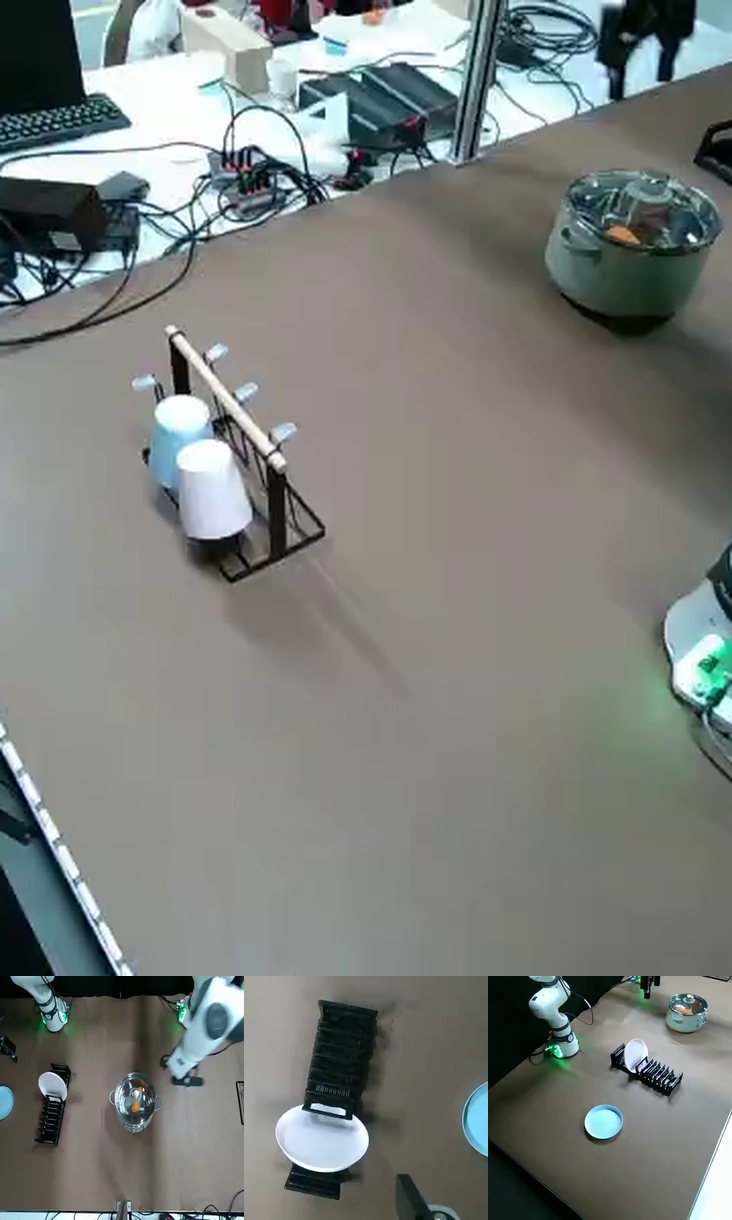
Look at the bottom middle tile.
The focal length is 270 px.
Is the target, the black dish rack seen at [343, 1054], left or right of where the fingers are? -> right
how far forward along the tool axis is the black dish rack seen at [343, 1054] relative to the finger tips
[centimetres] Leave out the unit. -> 42.8
